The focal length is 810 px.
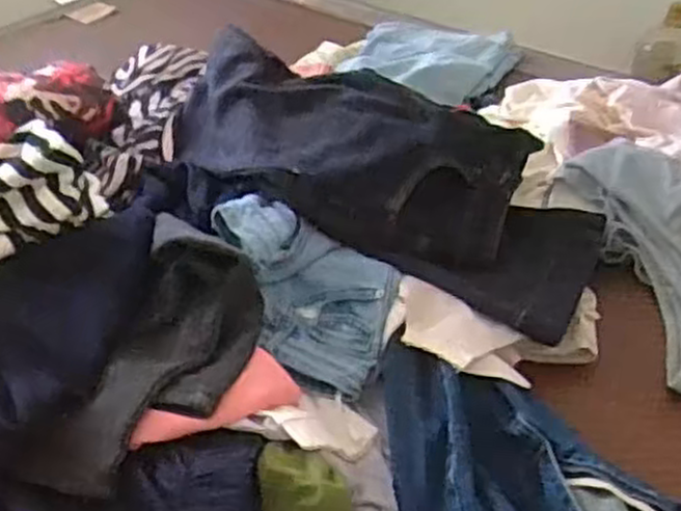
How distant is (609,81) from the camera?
1.115m

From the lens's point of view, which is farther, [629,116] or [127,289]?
[629,116]

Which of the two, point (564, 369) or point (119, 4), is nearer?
point (564, 369)

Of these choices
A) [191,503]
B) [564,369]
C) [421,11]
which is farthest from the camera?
[421,11]

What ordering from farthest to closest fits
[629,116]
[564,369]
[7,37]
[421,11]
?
1. [421,11]
2. [7,37]
3. [629,116]
4. [564,369]

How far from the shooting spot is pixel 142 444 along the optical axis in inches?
25.38

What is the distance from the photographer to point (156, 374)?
69.3 cm

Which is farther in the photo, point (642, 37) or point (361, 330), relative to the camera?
point (642, 37)

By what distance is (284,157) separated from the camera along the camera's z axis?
0.818 m

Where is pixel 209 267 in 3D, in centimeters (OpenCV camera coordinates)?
(-11.8, 1.1, 72.3)

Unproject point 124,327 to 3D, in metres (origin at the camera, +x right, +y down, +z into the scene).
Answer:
(-0.198, 0.066, 0.735)

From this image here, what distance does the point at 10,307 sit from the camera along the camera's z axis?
73.5cm

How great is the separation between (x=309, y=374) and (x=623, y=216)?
1.320 ft

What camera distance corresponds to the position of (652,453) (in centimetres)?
71.4

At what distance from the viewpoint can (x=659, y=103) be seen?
3.550ft

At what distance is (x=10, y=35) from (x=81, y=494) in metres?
1.177

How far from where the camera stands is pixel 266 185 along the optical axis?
2.660 feet

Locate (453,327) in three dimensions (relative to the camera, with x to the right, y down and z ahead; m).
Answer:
(0.102, 0.065, 0.730)

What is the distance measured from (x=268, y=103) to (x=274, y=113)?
0.024 m

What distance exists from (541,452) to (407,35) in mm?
828

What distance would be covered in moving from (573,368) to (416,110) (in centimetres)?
32.3

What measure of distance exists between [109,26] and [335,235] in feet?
2.940

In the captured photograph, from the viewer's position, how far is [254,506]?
59.5cm
